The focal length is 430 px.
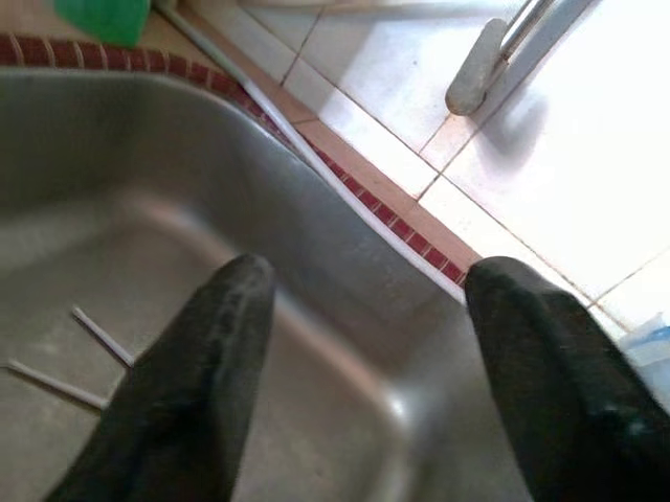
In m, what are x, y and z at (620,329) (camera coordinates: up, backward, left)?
(-0.079, -0.394, -0.269)

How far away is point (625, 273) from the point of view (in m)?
0.38

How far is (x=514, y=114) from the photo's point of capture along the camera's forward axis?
37.2cm

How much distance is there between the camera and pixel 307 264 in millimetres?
389

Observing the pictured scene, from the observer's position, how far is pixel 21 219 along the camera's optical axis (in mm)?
312

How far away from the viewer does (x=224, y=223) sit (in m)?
0.41

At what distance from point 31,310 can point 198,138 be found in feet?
0.61

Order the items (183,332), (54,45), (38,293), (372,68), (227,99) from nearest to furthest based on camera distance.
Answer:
(183,332) < (54,45) < (38,293) < (227,99) < (372,68)

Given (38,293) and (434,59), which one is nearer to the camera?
(38,293)

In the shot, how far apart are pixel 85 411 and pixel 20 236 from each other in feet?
0.46

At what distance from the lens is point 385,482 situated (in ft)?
1.11

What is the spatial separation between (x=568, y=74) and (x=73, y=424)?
0.45 metres

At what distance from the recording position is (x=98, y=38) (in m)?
0.30

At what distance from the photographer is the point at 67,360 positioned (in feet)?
0.96

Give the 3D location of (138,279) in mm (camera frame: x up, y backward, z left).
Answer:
(-29, -364, 172)

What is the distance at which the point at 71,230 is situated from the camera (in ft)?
1.14

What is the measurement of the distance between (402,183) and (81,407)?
33.0cm

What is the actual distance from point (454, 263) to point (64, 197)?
1.089 feet

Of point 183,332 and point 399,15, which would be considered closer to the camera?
point 183,332

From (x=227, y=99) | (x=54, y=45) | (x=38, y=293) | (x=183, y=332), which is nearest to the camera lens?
(x=183, y=332)

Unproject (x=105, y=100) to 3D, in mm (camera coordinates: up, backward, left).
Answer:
(109, -311, 172)

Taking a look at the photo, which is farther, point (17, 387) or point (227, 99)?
point (227, 99)
